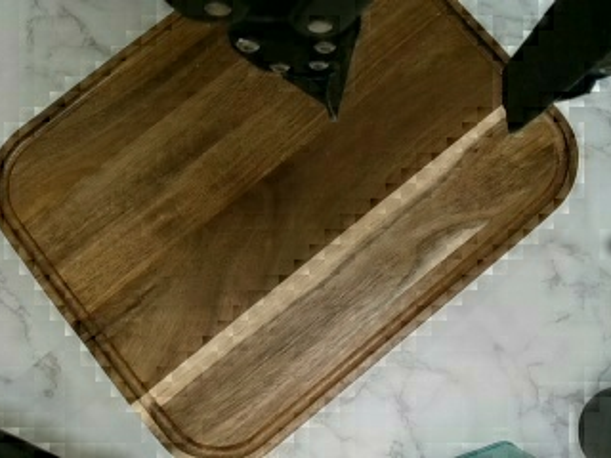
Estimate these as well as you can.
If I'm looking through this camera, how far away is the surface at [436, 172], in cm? 45.5 centimetres
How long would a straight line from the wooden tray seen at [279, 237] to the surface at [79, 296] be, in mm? 156 millimetres
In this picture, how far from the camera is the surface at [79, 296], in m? 0.443 metres
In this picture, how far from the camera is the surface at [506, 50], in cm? 47.5 centimetres
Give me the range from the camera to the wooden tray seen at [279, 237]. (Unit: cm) 44.8 centimetres
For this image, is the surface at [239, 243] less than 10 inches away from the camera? Nope
